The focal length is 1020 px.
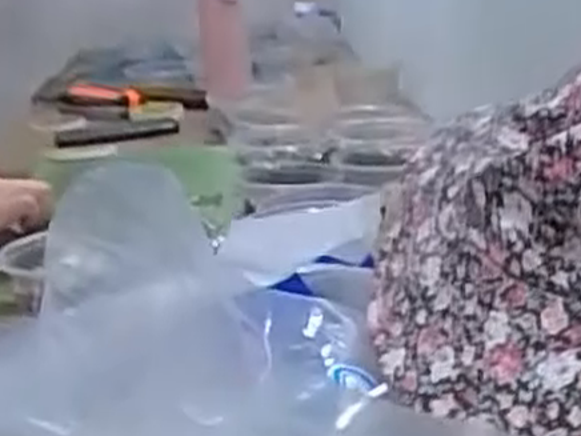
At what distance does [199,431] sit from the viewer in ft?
1.238

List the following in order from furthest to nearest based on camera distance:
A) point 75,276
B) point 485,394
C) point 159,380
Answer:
point 75,276
point 159,380
point 485,394

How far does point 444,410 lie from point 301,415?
0.054 metres

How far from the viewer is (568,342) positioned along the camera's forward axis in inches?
13.47

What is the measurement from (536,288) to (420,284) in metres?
0.074

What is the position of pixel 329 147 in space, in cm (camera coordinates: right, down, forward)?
(4.3, -7.7, 111.8)

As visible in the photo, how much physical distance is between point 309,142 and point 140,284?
651 millimetres

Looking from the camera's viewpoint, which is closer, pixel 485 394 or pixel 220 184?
pixel 485 394

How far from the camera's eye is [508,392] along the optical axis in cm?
35.1

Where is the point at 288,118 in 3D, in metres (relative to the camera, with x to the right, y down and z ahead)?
(-0.001, -0.123, 1.276)

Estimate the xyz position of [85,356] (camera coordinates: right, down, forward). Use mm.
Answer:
(-76, 52, 395)

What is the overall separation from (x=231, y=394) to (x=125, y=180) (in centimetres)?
11.3

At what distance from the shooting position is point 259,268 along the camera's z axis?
0.531 metres

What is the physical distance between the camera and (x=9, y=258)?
2.637ft

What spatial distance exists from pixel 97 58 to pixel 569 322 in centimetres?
175.0

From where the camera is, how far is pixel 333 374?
0.413m

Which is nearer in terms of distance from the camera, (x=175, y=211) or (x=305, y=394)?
(x=305, y=394)

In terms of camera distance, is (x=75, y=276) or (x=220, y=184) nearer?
(x=75, y=276)

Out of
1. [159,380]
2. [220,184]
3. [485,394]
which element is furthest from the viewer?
[220,184]

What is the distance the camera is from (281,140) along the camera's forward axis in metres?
1.128

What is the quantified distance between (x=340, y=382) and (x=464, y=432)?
0.228ft

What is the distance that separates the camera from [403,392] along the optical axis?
386 millimetres

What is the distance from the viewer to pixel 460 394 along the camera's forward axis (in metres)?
0.367
